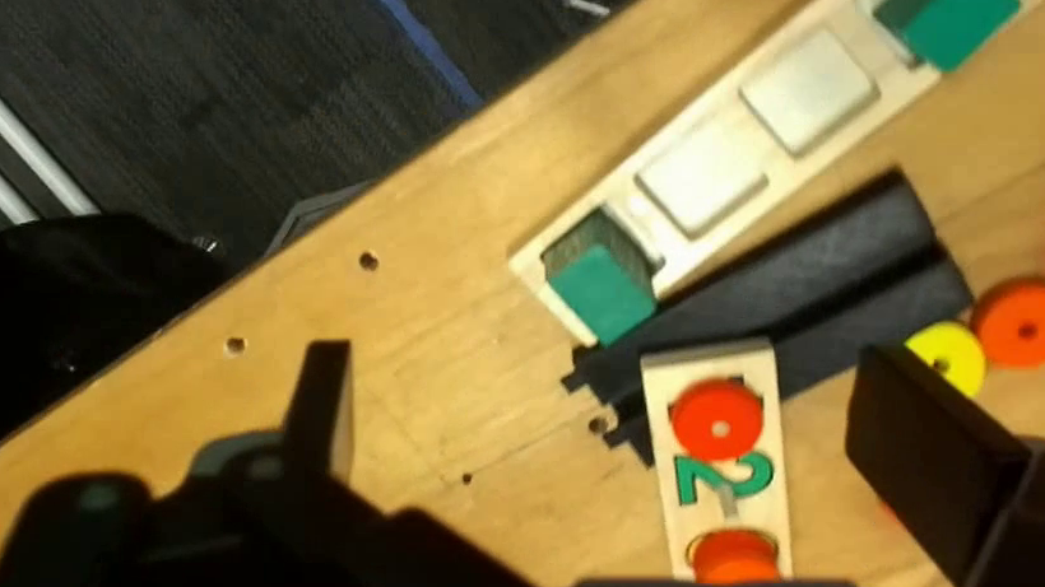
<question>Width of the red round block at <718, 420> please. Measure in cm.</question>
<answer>3.7</answer>
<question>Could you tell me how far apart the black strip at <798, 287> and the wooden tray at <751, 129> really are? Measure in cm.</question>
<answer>7.0</answer>
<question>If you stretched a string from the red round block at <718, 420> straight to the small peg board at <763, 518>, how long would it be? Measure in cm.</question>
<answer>6.6</answer>
